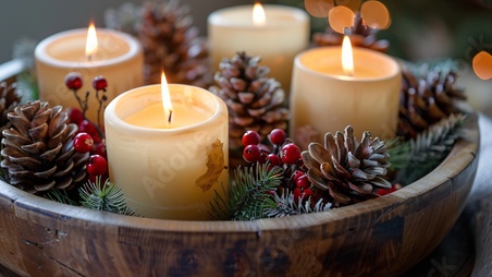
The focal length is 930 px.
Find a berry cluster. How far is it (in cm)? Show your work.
Position in the image: (89, 128)
Edges: (78, 73), (95, 180)
Apparent size = √((95 - 78)² + (180 - 73)²) = 108 px
True size ≈ 6.7 cm
Depth = focal length × true size / apparent size = 930 × 6.7 / 108 = 57.7 cm
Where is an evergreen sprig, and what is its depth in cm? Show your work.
Position in the image: (425, 149)
Edges: (395, 178), (466, 117)
Apparent size = √((466 - 395)² + (178 - 117)²) = 94 px
True size ≈ 6.1 cm
Depth = focal length × true size / apparent size = 930 × 6.1 / 94 = 60.4 cm
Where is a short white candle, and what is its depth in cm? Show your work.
Position in the image: (168, 151)
Edges: (147, 86), (191, 219)
Apparent size = √((191 - 147)² + (219 - 86)²) = 140 px
True size ≈ 8.1 cm
Depth = focal length × true size / apparent size = 930 × 8.1 / 140 = 53.8 cm
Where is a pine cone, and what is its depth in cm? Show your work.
Position in the image: (249, 97)
Edges: (232, 58), (267, 134)
Apparent size = √((267 - 232)² + (134 - 58)²) = 84 px
True size ≈ 5.6 cm
Depth = focal length × true size / apparent size = 930 × 5.6 / 84 = 62.0 cm
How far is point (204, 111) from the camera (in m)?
0.575
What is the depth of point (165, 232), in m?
0.481
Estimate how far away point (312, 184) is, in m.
0.529
